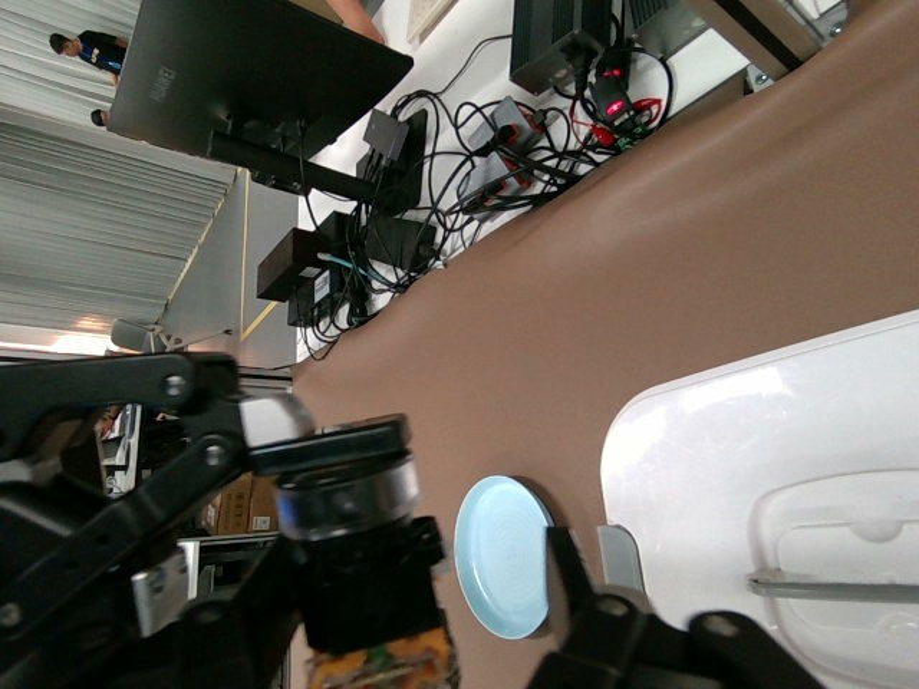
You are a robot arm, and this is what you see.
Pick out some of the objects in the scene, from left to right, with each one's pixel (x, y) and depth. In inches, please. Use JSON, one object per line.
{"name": "black computer monitor", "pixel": [236, 82], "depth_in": 31.1}
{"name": "black power supply box", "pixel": [295, 259], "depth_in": 43.0}
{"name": "black power supply box", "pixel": [404, 244], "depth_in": 36.9}
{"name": "light blue plate", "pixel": [500, 528], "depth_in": 26.7}
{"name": "black power supply box", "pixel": [546, 33], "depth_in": 25.7}

